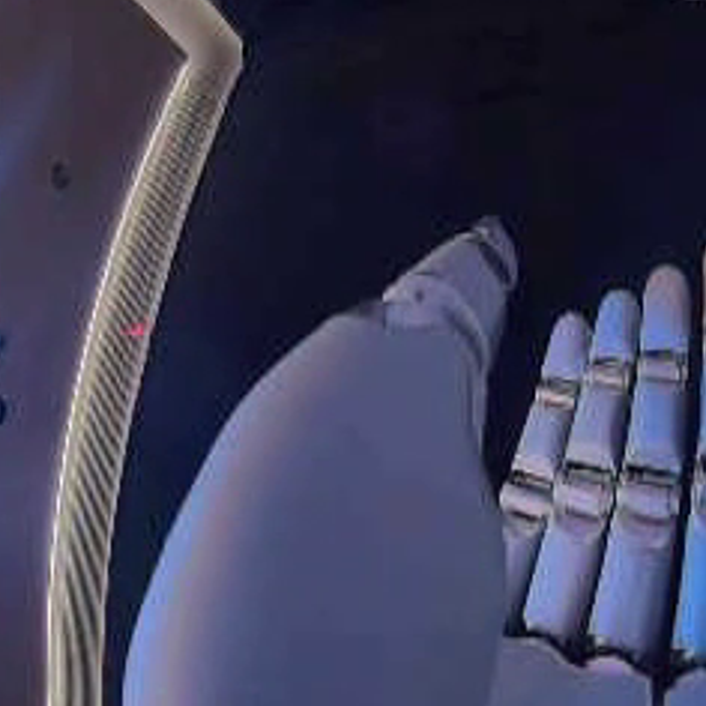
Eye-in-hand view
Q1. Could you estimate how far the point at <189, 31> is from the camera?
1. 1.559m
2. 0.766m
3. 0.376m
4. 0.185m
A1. 1

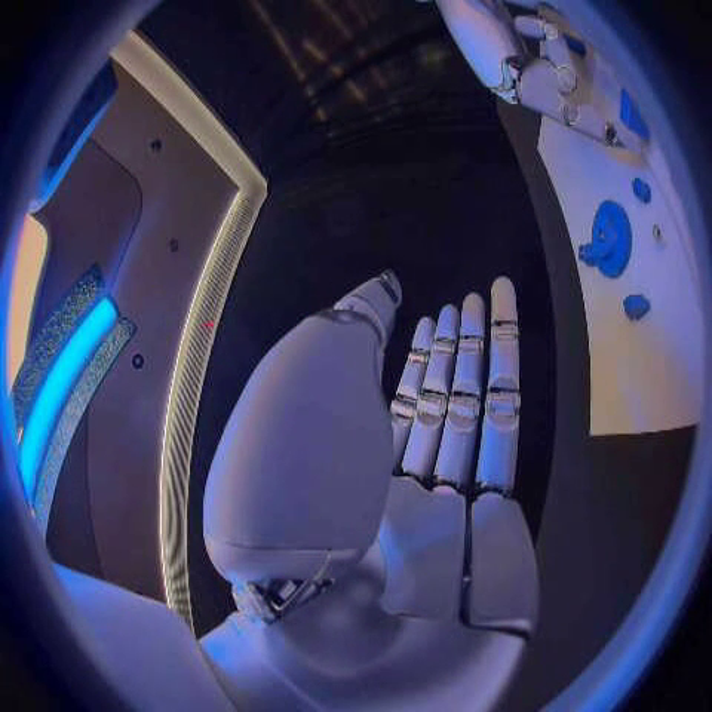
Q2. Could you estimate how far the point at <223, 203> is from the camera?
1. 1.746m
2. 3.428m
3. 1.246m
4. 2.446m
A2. 3

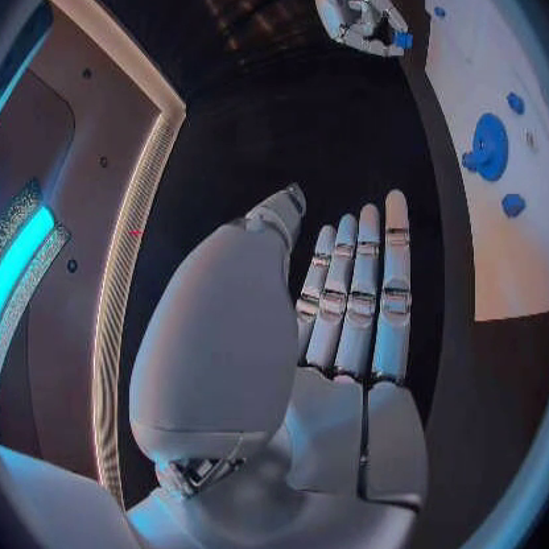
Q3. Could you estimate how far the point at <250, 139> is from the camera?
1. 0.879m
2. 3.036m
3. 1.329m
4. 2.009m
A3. 1

